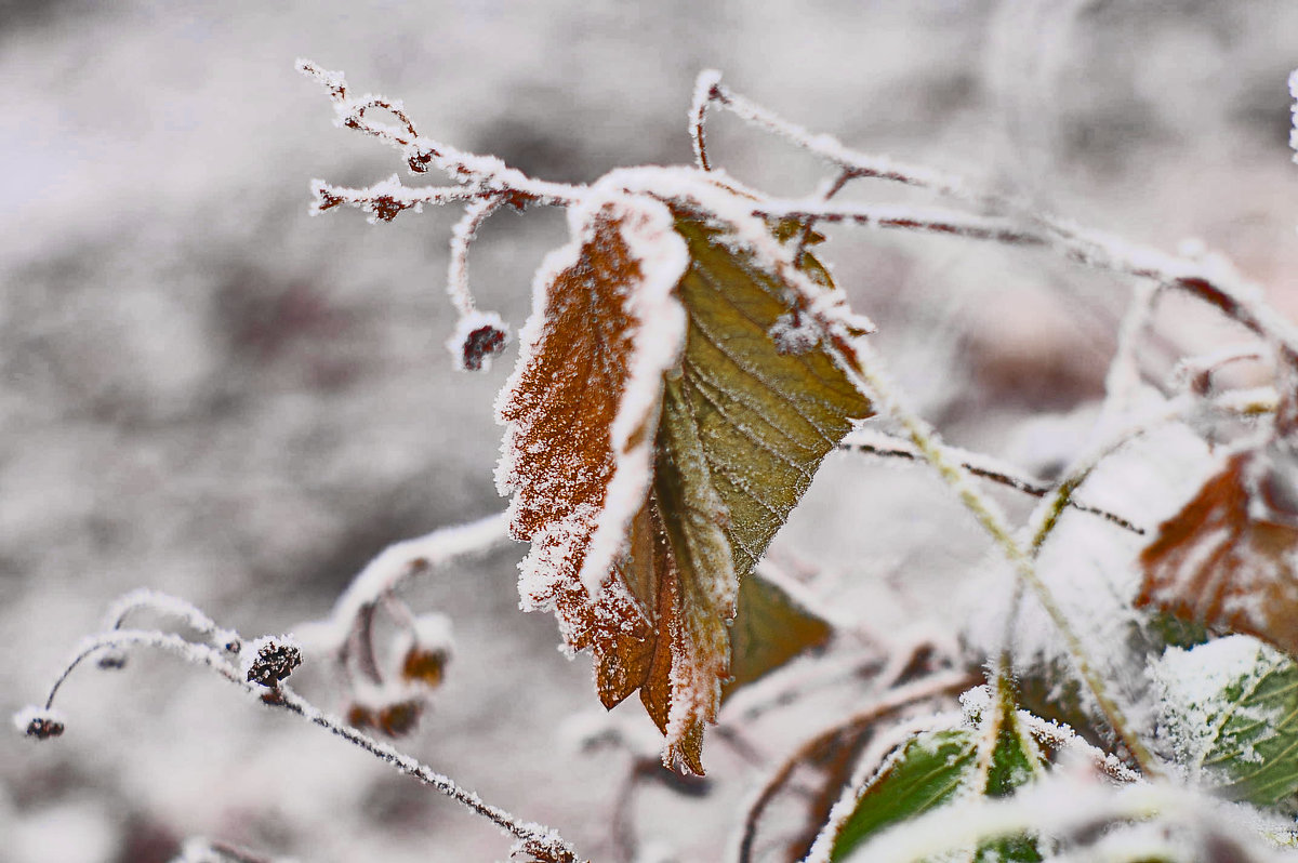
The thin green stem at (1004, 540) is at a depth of 14.5cm.
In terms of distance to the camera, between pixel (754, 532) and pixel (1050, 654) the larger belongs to pixel (1050, 654).
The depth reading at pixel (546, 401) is 16.1cm.
